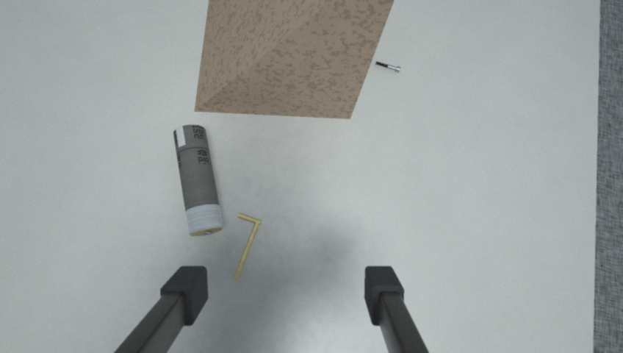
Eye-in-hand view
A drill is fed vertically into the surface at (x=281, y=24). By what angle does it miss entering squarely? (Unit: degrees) ~52 deg
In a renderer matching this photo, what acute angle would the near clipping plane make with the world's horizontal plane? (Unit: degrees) ~17 deg
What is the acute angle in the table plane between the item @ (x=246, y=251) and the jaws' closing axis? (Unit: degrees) ~71 deg
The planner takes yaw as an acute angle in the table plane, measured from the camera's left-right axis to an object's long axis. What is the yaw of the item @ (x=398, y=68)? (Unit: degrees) ~17 deg
